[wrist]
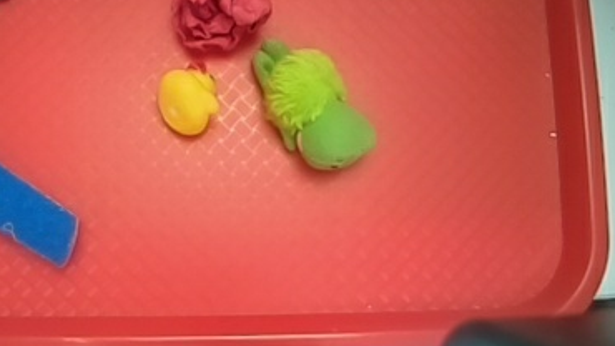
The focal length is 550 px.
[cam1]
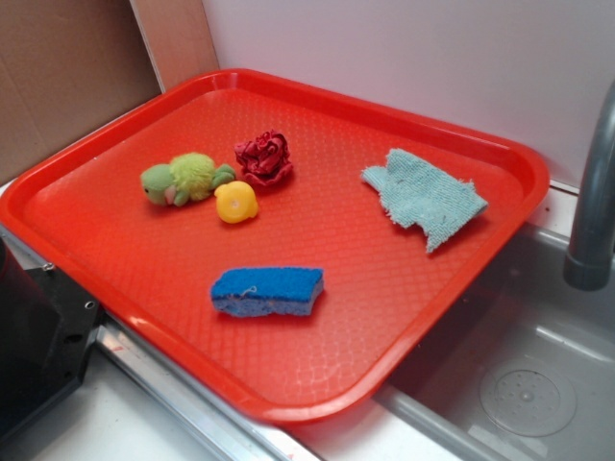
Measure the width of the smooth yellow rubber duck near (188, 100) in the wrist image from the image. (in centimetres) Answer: 3.0 cm
